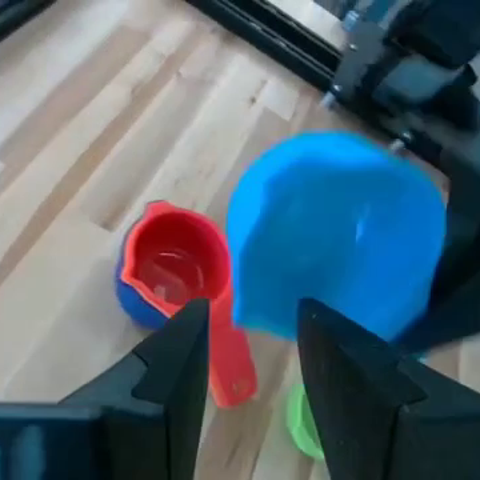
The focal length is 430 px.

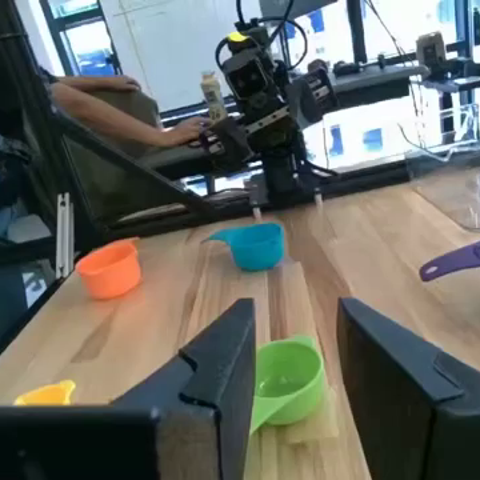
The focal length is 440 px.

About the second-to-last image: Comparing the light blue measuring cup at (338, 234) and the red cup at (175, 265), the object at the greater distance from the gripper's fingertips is the red cup.
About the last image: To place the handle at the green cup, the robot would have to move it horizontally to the left in the image.
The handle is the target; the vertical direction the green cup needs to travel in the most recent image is up.
